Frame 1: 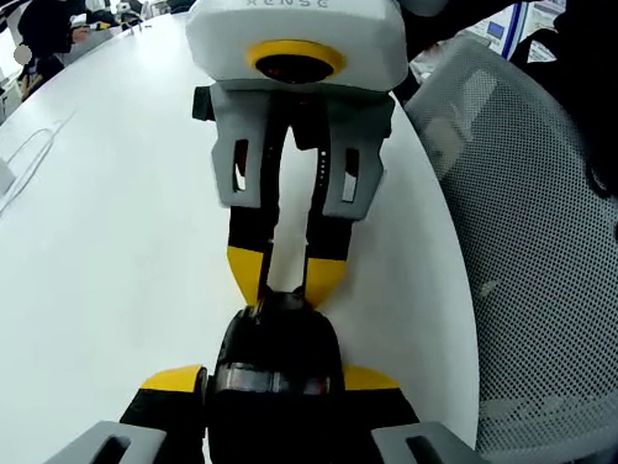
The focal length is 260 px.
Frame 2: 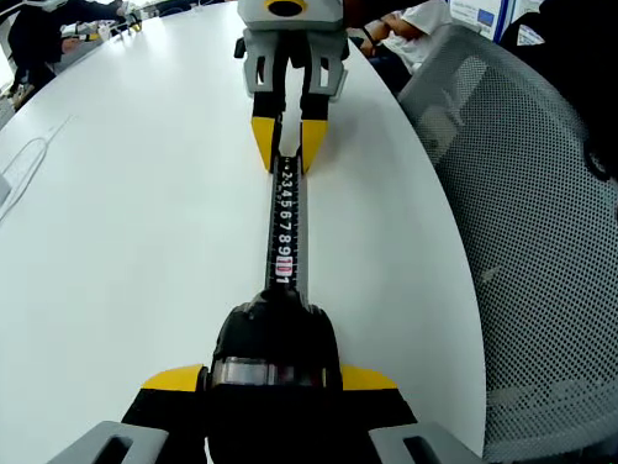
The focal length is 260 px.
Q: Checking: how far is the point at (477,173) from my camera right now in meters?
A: 0.236 m
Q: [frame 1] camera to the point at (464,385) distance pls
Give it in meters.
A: 0.152 m
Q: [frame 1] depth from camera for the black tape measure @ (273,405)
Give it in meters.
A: 0.064 m
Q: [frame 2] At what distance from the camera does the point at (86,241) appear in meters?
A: 0.181 m
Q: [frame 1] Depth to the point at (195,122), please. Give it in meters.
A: 0.285 m
